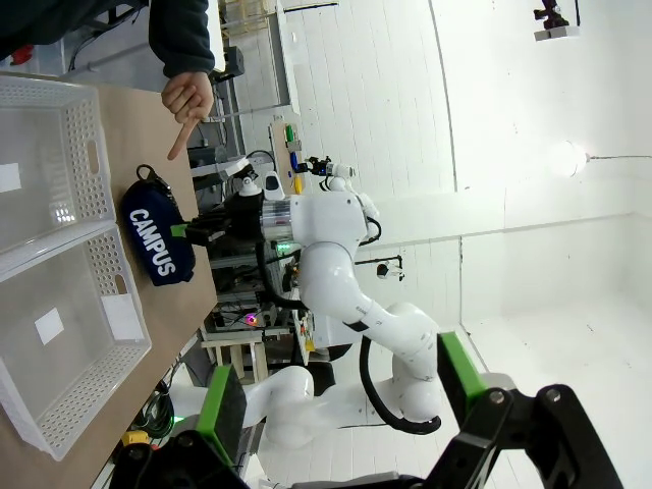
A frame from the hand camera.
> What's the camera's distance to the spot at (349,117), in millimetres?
Its depth is about 4103 mm.
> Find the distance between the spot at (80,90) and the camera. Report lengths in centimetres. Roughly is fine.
The camera is 41 cm from the spot at (80,90).
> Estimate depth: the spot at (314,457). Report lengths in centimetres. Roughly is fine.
290 cm from the camera.
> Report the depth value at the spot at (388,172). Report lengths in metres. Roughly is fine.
4.29 m, roughly.
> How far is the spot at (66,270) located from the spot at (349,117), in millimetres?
My estimate is 4025 mm.
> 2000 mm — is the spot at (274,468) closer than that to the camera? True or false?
False.
